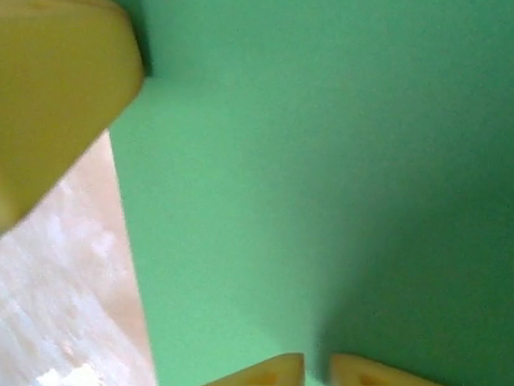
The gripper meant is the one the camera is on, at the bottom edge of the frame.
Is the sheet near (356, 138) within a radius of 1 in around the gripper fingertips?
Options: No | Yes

No

